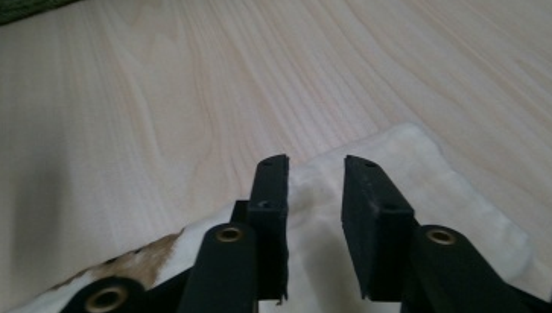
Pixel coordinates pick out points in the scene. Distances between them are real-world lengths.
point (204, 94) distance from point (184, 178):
2.0 inches
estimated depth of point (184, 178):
6.2 inches
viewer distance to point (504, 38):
7.3 inches
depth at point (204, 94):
7.2 inches
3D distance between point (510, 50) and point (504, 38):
0.4 inches
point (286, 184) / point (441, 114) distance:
4.6 inches
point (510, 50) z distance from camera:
7.1 inches
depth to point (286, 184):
3.3 inches
